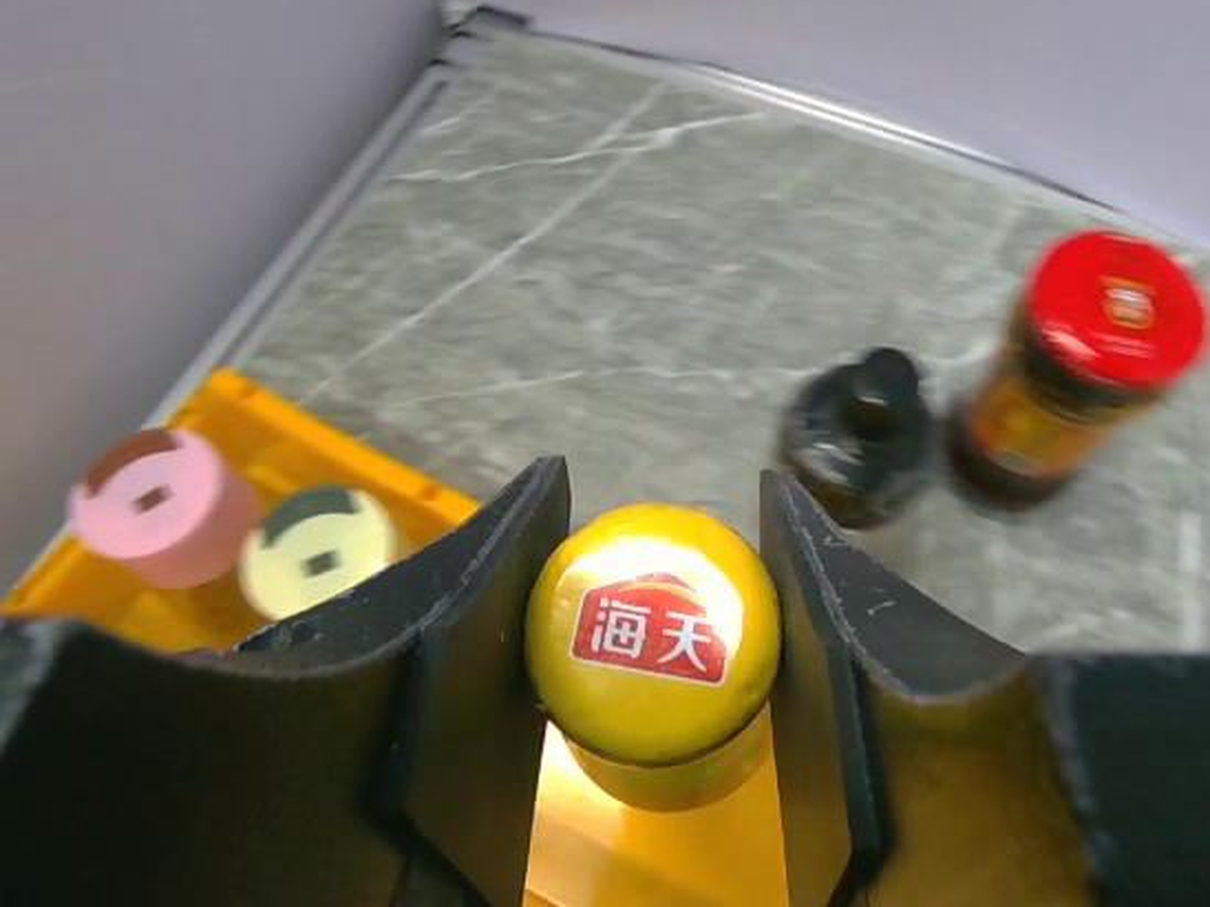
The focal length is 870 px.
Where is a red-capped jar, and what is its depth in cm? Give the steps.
Location: (1111, 321)
Edge pixels: (1012, 315), (1118, 421)
Size in the image = √((1118 - 1012)² + (421 - 315)²) = 150 px
True size ≈ 5.6 cm
Depth = focal length × true size / size in the image = 870 × 5.6 / 150 = 32.5 cm
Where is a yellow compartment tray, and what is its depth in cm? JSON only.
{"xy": [601, 852], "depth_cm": 33.2}
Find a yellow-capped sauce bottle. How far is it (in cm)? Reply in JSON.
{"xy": [654, 610], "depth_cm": 10.9}
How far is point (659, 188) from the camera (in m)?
0.498
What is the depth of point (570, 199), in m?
0.491
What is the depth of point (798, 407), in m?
0.311
